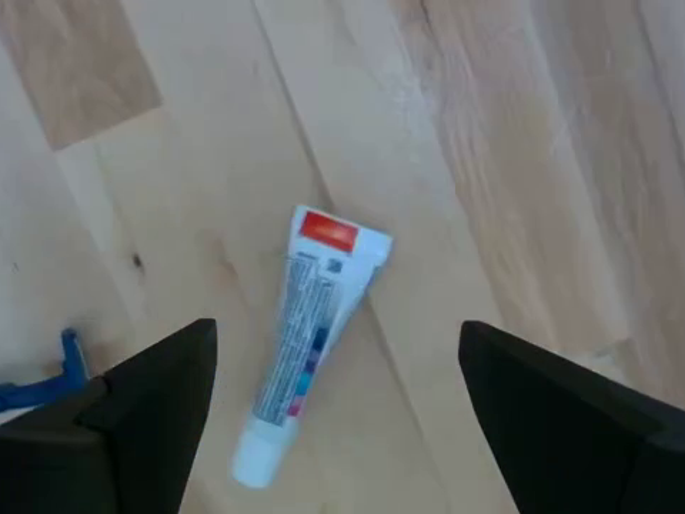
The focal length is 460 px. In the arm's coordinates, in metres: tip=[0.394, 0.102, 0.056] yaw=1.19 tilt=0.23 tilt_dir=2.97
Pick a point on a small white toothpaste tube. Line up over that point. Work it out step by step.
Small white toothpaste tube: at (338, 250)
Where the gripper would land: (335, 292)
Offset right in the picture ≈ 0.001 m
Offset up in the picture ≈ 0.014 m
Picture right, in the arm's axes = (cos(yaw), sin(yaw)) = (cos(1.19), sin(1.19)) = (0.372, 0.928)
Picture up, in the arm's axes = (-sin(yaw), cos(yaw)) = (-0.928, 0.372)
Move = offset right × picture right + offset up × picture up = 0.001 × (0.372, 0.928) + 0.014 × (-0.928, 0.372) = (-0.013, 0.006) m
Goal = tip + move = (0.394, 0.102) + (-0.013, 0.006) = (0.381, 0.108) m
Length of the move = √((-0.013)² + 0.006²) = 0.014 m
Lined up before moving (within 0.02 m)? 0.014 < 0.02, so yes
